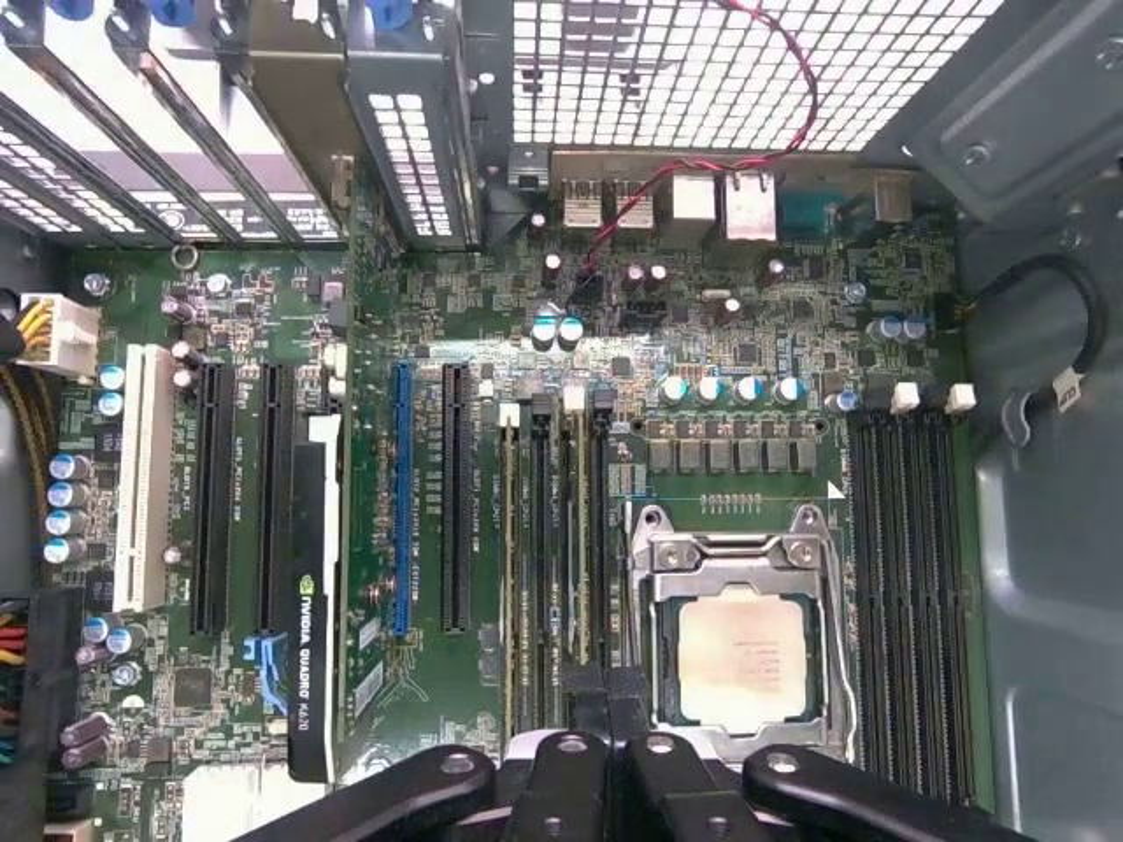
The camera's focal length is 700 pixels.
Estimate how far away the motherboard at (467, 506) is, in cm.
24.3
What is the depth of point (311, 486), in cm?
17.1
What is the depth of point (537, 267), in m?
0.250
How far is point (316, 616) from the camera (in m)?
0.167
